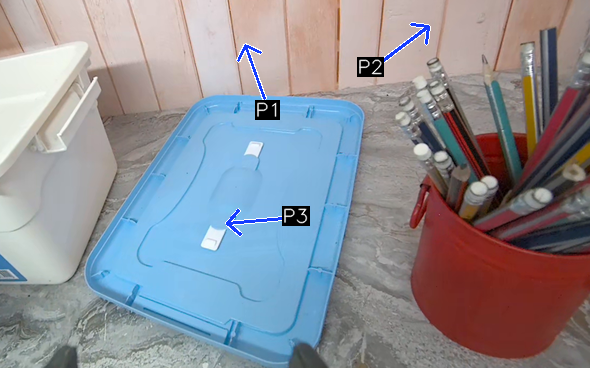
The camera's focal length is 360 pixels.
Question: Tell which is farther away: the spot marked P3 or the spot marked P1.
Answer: The spot marked P1

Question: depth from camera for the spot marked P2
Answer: About 51.6 centimetres

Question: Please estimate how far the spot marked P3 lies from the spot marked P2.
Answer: About 35.0 centimetres

